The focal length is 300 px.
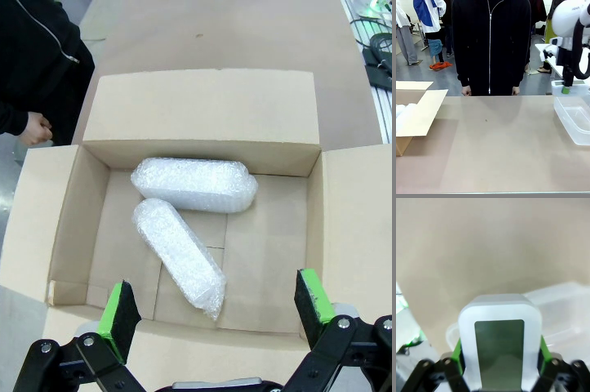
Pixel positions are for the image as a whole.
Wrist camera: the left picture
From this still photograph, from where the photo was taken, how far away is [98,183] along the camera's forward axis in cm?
48.1

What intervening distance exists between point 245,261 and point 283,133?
0.191 meters

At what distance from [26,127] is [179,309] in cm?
59.5

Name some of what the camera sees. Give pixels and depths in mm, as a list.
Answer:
- open brown cardboard box [360, 221]: 309 mm

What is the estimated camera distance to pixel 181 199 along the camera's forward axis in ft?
1.379

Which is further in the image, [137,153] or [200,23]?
[200,23]

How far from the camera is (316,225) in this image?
36.6 centimetres

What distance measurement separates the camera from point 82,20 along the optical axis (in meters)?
2.109

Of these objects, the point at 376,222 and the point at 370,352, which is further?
the point at 376,222

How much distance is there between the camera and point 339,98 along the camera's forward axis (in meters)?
0.491

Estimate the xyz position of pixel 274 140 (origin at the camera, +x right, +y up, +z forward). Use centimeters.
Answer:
(10.1, 7.1, 36.9)

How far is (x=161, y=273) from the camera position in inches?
17.47

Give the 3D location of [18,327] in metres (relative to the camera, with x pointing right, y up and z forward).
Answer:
(-1.032, -0.765, 1.388)

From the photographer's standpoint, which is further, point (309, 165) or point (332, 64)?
point (332, 64)

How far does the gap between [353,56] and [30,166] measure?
0.661 m

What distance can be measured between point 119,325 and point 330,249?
0.282 metres

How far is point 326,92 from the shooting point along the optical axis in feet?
1.636

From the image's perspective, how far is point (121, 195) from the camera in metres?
0.496
